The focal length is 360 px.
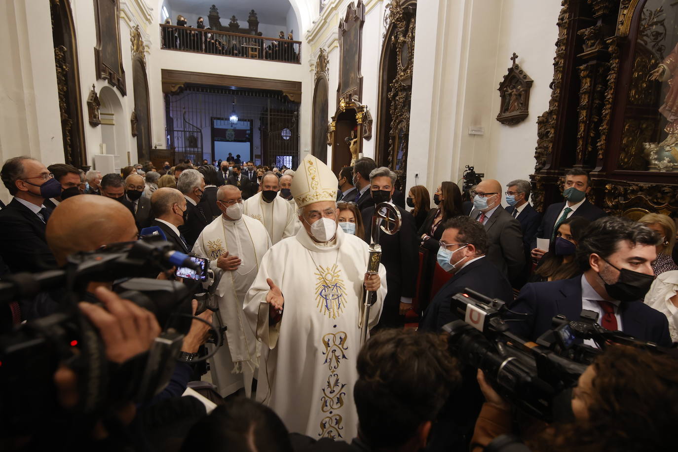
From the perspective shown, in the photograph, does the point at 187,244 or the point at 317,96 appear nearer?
the point at 187,244

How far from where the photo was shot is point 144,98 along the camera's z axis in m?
13.5

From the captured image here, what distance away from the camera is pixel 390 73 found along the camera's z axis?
8.47 m

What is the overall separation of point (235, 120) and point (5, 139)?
16.2 metres

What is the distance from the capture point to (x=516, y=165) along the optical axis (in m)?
5.20

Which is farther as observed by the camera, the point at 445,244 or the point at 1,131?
the point at 1,131

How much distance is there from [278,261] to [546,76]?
4352mm

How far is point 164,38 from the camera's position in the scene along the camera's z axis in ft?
50.4

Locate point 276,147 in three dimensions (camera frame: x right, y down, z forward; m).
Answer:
(-3.24, -4.06, 18.89)

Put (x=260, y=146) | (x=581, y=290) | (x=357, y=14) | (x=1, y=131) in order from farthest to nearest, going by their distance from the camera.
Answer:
(x=260, y=146), (x=357, y=14), (x=1, y=131), (x=581, y=290)

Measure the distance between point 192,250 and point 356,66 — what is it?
8.58 meters

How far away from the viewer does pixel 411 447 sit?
39.7 inches

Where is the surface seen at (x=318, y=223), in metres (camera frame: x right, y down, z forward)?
(-0.13, -0.01, 2.24)

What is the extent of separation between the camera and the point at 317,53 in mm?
15180

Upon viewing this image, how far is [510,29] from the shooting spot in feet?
17.1

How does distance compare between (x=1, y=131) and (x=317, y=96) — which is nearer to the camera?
(x=1, y=131)

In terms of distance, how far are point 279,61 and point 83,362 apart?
58.3 feet

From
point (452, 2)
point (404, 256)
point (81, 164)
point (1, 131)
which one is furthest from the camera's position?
point (81, 164)

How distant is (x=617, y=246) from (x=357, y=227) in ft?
6.54

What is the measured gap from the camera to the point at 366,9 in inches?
373

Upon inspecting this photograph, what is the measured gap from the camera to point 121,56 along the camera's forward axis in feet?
33.3

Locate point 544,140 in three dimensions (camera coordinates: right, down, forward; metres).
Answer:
(2.54, -1.05, 4.49)

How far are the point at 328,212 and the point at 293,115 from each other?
1656cm
